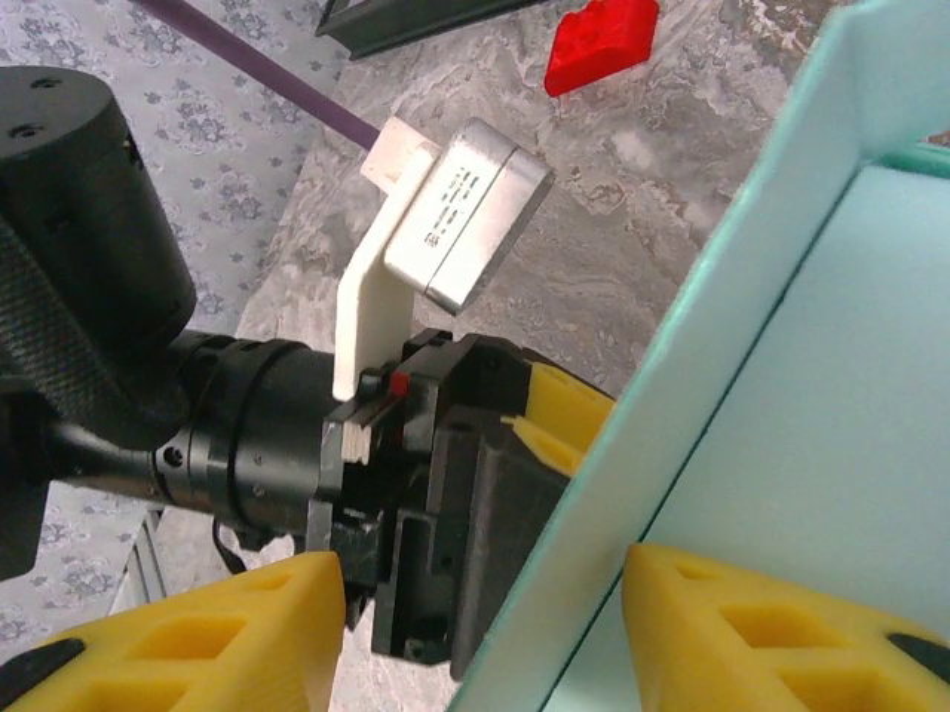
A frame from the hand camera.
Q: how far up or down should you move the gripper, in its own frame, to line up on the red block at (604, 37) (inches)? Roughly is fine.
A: Move 4 inches up.
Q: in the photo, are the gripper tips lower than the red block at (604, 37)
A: Yes.
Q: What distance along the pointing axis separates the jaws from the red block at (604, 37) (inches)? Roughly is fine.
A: Something like 10 inches.
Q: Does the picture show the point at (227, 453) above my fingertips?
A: Yes.
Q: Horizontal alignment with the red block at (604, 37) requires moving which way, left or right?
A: The answer is right.
